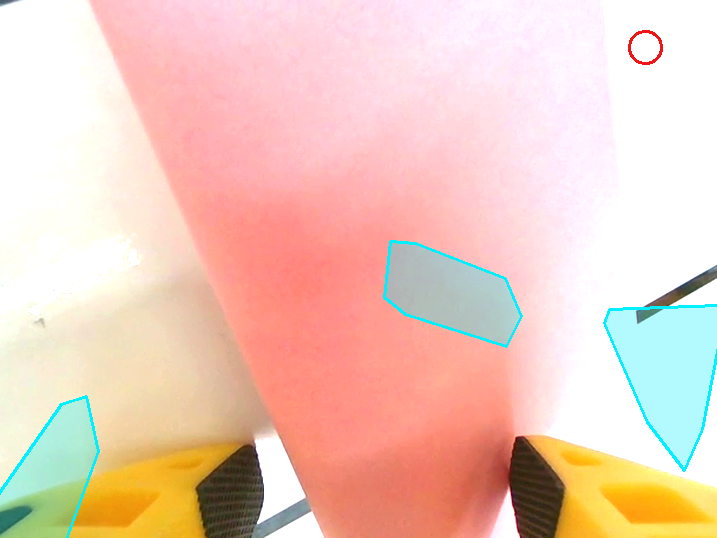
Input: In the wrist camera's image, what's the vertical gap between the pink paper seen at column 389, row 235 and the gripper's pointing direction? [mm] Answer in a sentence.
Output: Nudge it 43 millimetres up.
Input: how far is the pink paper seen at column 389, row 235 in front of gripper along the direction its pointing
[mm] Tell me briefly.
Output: 10 millimetres in the pointing direction.
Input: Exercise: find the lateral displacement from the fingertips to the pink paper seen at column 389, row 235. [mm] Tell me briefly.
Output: About 1 millimetre right.
